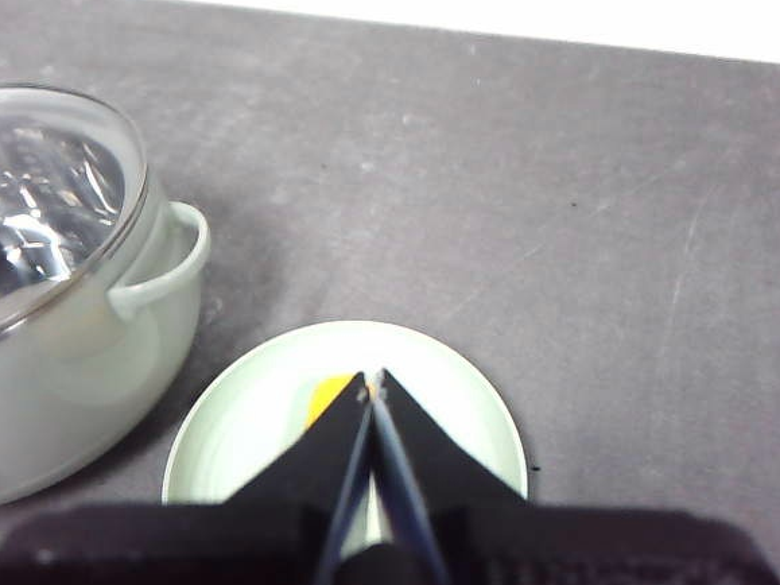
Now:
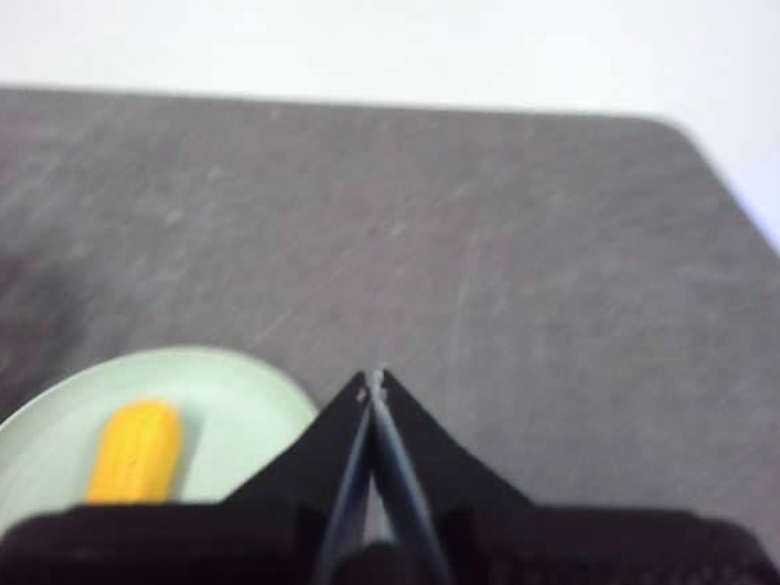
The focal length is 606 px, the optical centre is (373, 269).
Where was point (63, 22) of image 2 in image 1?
out of view
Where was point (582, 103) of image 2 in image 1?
out of view
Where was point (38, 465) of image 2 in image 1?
[249, 418]
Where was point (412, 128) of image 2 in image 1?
[627, 77]
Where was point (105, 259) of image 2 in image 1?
[304, 207]
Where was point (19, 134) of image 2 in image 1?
[223, 60]
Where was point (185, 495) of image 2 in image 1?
hidden
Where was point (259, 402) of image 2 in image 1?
[452, 390]
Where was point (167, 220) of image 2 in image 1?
[361, 170]
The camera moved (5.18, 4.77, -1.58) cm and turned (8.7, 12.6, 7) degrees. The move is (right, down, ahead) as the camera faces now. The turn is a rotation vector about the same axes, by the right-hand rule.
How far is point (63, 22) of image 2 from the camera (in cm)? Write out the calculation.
In image 1: out of view, so can't triangulate
Estimated depth ≈ 73.6 cm
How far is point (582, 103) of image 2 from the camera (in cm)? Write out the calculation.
In image 1: out of view, so can't triangulate
Estimated depth ≈ 78.2 cm
